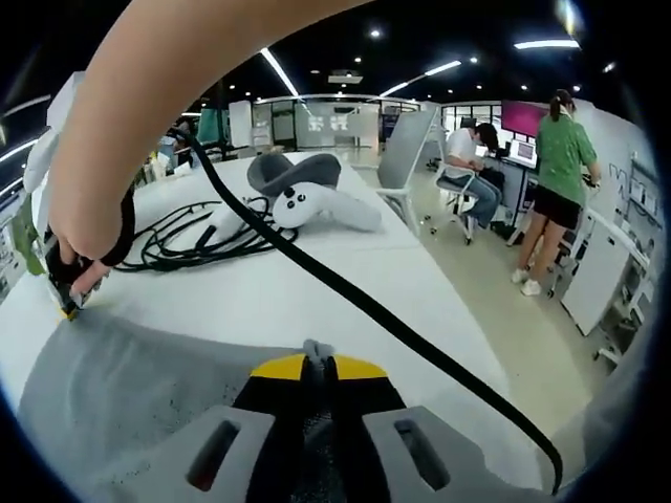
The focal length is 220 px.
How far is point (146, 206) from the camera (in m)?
0.471
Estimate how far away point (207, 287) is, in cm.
18.2
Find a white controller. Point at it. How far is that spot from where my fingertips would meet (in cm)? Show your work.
Where the fingertips would meet: pixel (323, 341), depth ≈ 12.4 cm
White controller: pixel (301, 201), depth ≈ 25.7 cm
Ahead = object depth − fingertip depth = 25.7 − 12.4 = 13.3 cm
Right of the fingertips ≈ -2.9 cm
Down from the fingertips ≈ -11.4 cm
Straight-line distance = √(ahead² + right² + down²) = √(13.3² + (-2.9)² + (-11.4)²) = 17.8 cm
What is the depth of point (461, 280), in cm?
142.9
